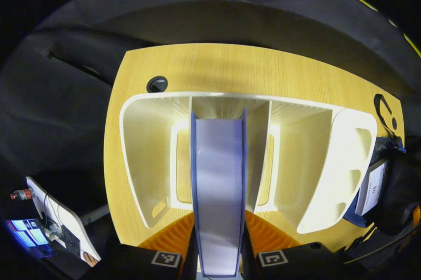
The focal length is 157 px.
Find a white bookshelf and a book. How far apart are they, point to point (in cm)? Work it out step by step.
White bookshelf: at (144, 165), depth ≈ 21.0 cm
Book: at (219, 184), depth ≈ 11.5 cm
Difference in the image plane ≈ 11.2 cm
Depth difference = 21.0 − 11.5 = 9.5 cm
Straight-line distance = √(difference in the image plane² + depth difference²) = √(11.2² + 9.5²) = 14.7 cm
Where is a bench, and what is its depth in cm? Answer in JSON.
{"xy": [212, 67], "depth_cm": 30.9}
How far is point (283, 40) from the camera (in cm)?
27.0
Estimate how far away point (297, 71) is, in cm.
31.8
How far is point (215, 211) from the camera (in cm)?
11.3
